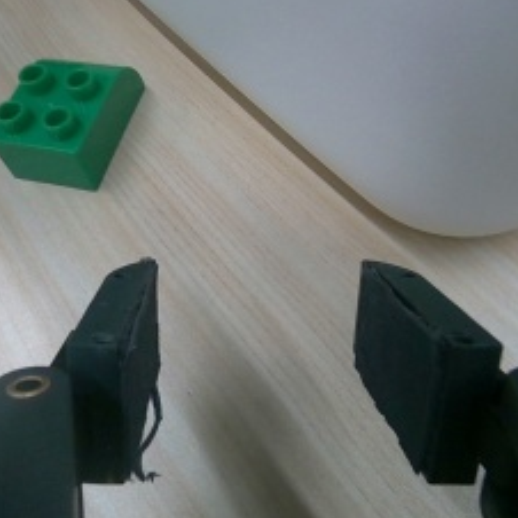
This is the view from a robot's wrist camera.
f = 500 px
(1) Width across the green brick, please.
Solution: 3.6 centimeters.
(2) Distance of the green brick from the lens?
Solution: 14.8 centimeters.
